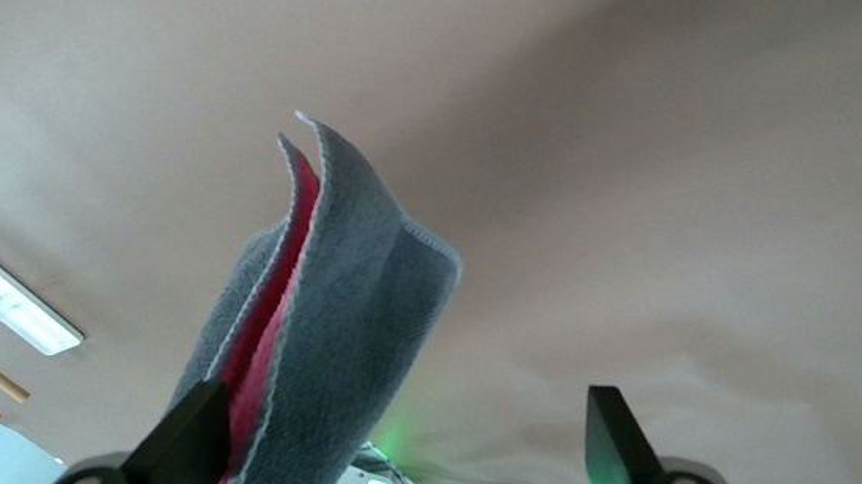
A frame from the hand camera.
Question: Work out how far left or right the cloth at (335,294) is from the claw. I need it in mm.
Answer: 22 mm left to line up with the cloth.

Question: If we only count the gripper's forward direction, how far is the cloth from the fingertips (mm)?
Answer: Still 11 mm.

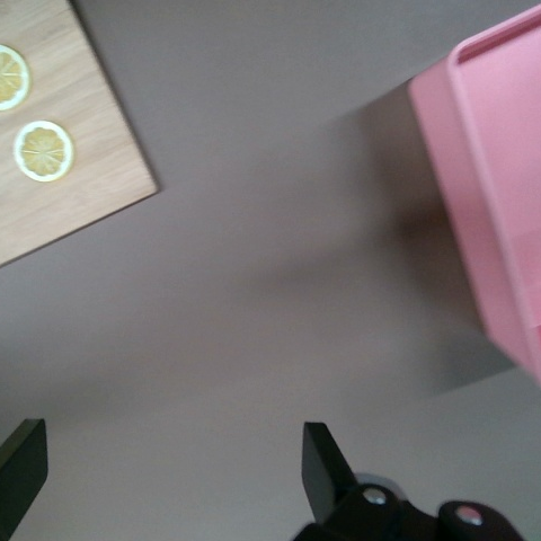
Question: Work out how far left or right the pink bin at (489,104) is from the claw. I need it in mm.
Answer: 288 mm right to line up with the pink bin.

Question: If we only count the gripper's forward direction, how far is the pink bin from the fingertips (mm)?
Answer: Still 278 mm.

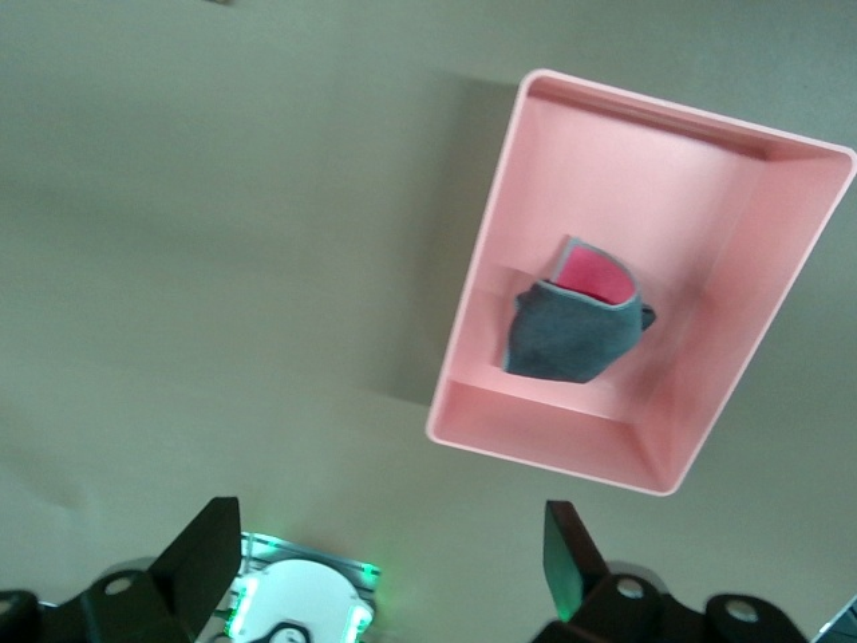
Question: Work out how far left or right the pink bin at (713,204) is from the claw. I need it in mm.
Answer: 269 mm right to line up with the pink bin.

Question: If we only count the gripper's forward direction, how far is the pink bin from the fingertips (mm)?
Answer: Still 318 mm.

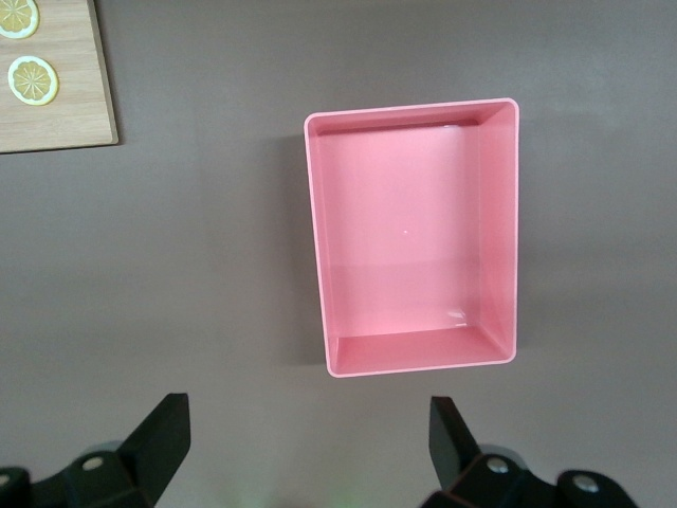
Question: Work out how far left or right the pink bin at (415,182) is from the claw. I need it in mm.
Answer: 117 mm right to line up with the pink bin.

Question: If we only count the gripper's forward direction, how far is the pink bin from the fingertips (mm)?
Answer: Still 416 mm.

